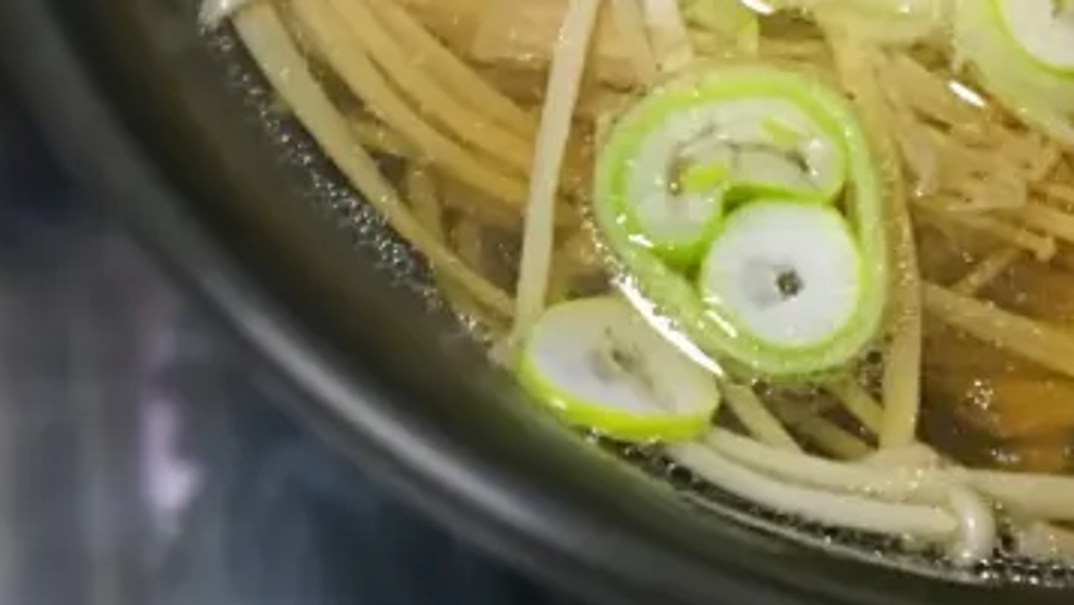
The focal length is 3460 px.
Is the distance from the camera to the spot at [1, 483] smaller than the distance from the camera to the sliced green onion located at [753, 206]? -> Nope
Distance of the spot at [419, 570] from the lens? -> Estimated at 33.5 cm.
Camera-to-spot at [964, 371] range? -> Around 29.0 cm.
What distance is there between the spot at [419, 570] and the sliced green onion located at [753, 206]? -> My estimate is 7.0 cm.
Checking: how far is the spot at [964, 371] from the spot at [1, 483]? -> I'd say 10.6 cm.
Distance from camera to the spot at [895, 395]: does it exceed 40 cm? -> Nope
